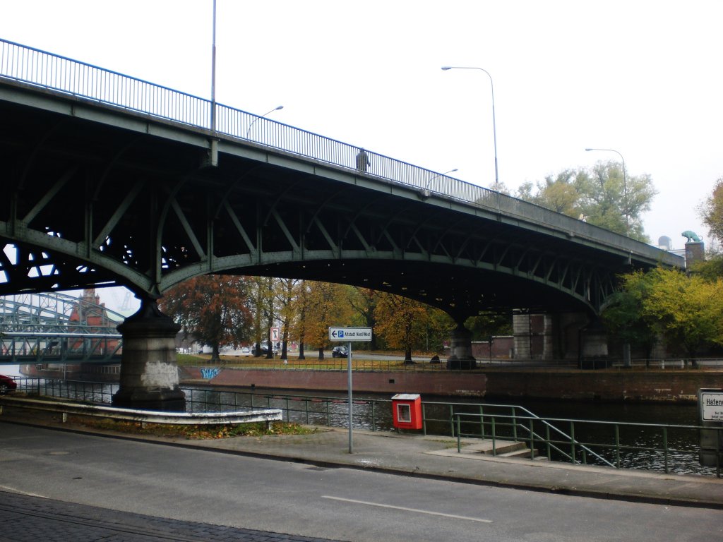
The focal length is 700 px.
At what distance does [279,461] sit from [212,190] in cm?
1344

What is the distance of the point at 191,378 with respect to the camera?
73.0 m

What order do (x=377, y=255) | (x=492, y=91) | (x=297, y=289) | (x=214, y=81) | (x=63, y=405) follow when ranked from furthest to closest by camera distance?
(x=297, y=289) → (x=492, y=91) → (x=377, y=255) → (x=214, y=81) → (x=63, y=405)

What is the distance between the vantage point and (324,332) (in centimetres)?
7600

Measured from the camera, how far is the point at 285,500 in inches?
417

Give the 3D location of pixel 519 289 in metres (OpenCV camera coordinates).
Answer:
(11.80, 1.40, 52.34)

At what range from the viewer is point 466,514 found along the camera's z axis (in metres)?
9.79

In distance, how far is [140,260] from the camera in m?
27.6

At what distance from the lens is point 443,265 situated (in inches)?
1501

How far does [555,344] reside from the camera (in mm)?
73625

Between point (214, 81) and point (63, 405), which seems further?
point (214, 81)

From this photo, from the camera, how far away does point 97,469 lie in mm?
13133

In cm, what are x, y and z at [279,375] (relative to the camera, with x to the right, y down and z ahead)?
(-762, 965, 6488)

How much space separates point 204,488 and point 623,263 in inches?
2002

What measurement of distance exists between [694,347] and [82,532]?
50496 millimetres

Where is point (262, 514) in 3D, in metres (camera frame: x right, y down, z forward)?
(-1.36, 3.34, 9.60)

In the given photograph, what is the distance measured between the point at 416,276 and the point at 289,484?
114 feet

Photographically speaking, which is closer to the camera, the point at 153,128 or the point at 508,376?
the point at 153,128

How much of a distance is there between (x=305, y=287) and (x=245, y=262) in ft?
168

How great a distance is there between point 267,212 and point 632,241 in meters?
38.0

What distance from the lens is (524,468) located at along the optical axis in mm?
14016

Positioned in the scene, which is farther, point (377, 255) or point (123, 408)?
point (377, 255)

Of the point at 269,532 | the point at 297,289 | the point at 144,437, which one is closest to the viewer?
the point at 269,532
